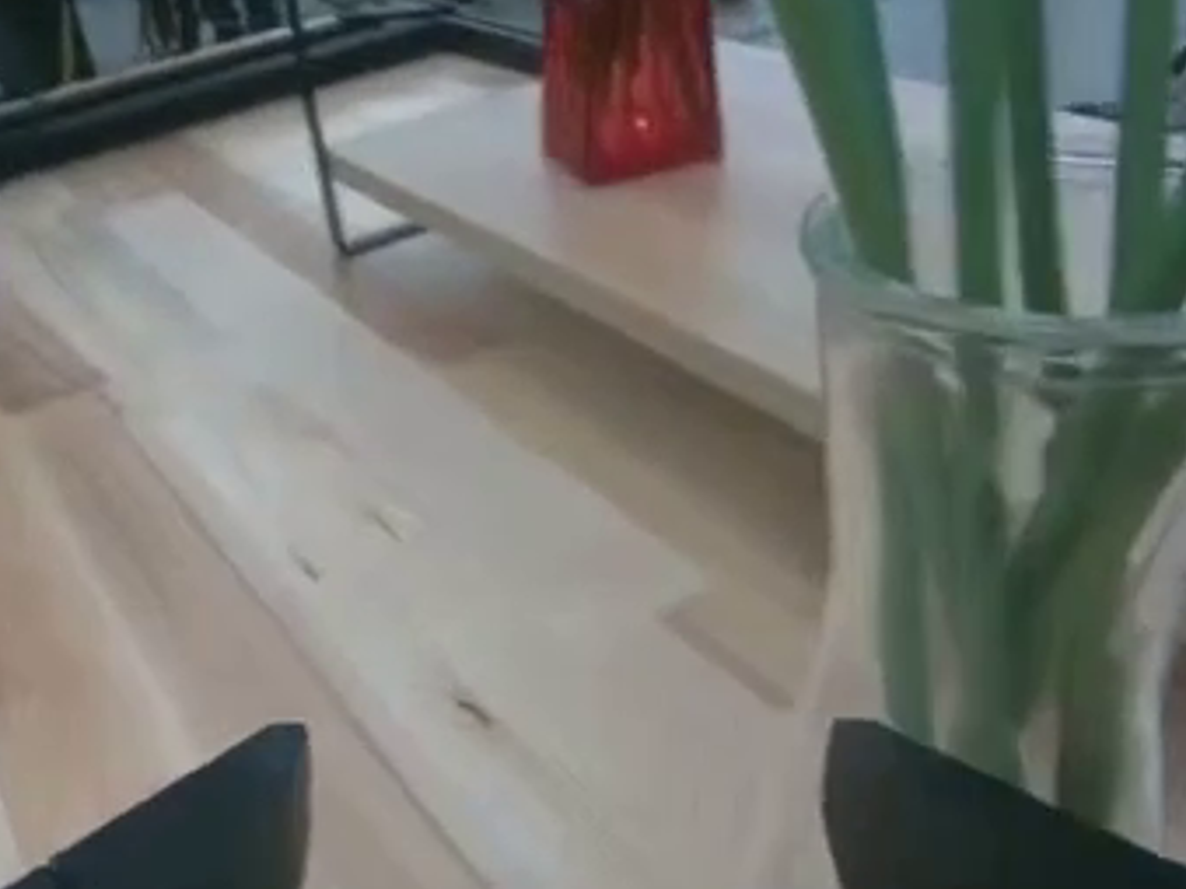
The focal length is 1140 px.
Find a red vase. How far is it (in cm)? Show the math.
Position in the image: (634, 113)
Opposite edges: (547, 59), (711, 59)
Size in the image = 711 − 547 = 164 px
Physical size ≈ 5.5 cm
Depth = focal length × physical size / size in the image = 1140 × 5.5 / 164 = 38.2 cm
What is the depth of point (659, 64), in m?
0.377
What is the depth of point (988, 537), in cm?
10.8
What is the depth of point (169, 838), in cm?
7.9
